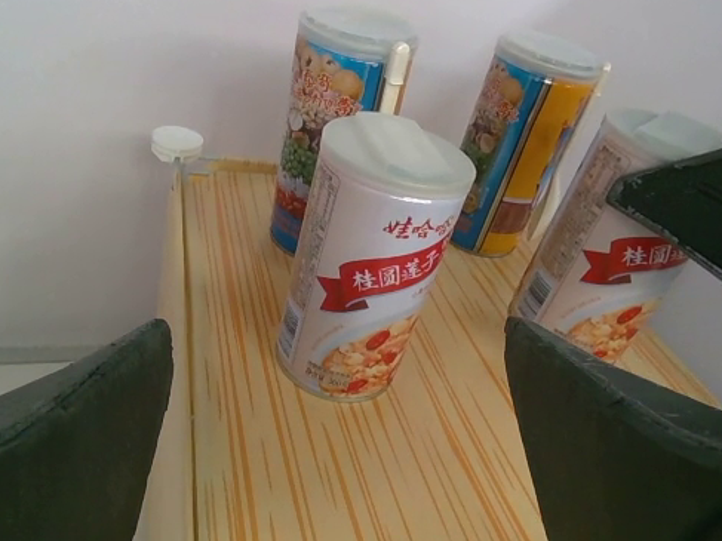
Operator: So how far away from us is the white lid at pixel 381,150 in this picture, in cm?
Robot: 22.9 centimeters
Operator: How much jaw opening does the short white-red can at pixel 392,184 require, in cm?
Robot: 6.0 centimeters
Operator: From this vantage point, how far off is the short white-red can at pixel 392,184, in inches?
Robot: 8.6 inches
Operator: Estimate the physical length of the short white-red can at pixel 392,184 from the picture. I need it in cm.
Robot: 13.3 centimeters
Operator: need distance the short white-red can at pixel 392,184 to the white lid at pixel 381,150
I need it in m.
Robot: 0.020 meters
